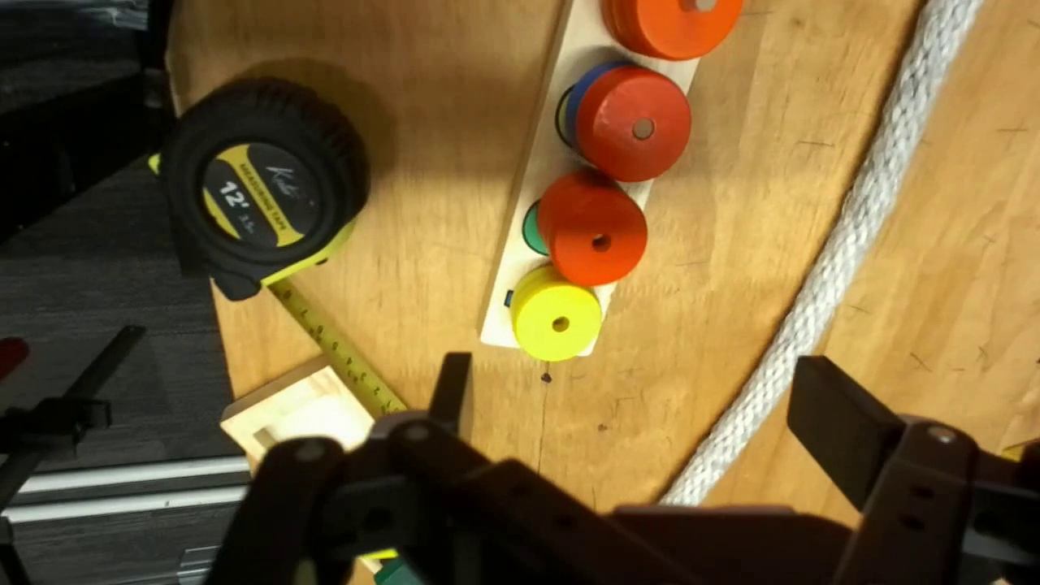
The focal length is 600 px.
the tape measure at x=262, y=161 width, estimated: 6.6 centimetres
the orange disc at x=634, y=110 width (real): 3.9 centimetres
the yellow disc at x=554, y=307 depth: 24.1 centimetres
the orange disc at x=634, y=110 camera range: 20.0 centimetres
